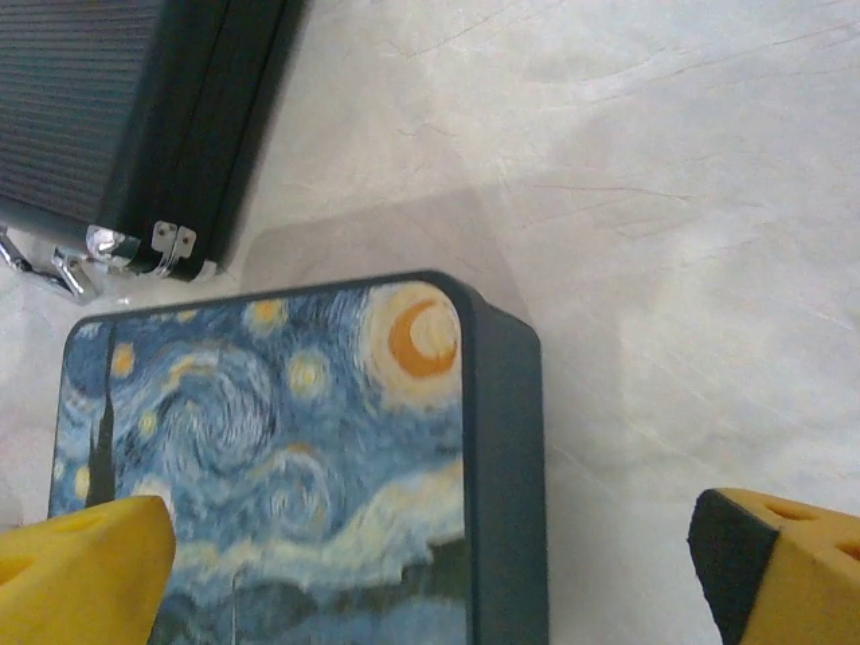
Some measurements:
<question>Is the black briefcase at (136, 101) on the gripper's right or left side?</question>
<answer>left</answer>
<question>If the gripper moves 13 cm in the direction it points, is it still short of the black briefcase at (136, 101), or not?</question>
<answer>yes</answer>
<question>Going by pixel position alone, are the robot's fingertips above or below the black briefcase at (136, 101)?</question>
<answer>below</answer>
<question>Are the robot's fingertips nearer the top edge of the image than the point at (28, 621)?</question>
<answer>yes</answer>
